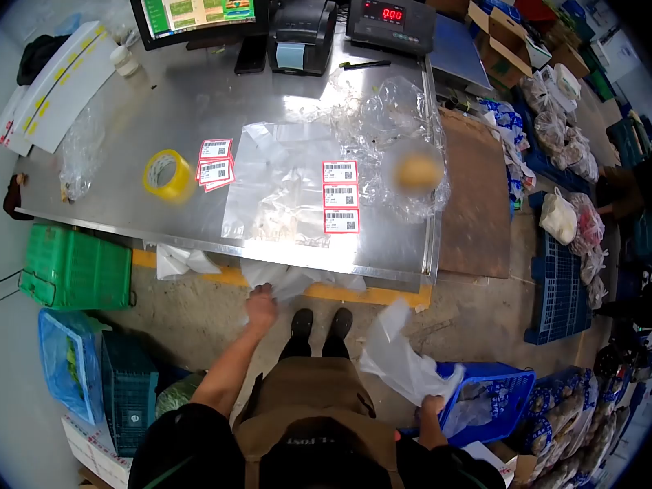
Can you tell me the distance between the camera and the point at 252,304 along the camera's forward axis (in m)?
0.56

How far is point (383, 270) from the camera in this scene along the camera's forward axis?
0.47 m

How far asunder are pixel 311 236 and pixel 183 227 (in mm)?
271

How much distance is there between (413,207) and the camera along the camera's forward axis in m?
0.48

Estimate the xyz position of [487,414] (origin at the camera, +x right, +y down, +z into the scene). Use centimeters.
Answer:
(102.7, 103.7, 104.2)

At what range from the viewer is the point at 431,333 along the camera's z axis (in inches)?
51.10

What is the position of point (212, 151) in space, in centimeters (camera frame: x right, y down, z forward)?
(-24.4, -20.3, 47.9)

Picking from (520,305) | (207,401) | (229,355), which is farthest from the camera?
(520,305)

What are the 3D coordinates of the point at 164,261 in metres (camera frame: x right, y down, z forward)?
(-0.487, 0.052, 0.643)

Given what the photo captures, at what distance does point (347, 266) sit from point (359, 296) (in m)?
0.85

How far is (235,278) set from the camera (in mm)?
1256

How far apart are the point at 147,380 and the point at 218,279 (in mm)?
657

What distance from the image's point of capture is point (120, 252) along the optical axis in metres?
1.09

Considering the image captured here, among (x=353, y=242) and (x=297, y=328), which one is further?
(x=297, y=328)

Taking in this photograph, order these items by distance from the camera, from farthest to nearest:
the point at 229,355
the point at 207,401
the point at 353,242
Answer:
the point at 353,242, the point at 229,355, the point at 207,401

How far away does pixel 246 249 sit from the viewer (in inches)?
18.24

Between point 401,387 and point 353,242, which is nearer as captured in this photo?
point 353,242

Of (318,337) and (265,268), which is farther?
(318,337)

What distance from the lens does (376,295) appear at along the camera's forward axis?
129.0cm

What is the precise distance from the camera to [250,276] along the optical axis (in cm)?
74.5

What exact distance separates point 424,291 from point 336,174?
1066mm

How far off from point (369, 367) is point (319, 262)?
619 mm

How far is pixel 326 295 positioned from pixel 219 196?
0.90m
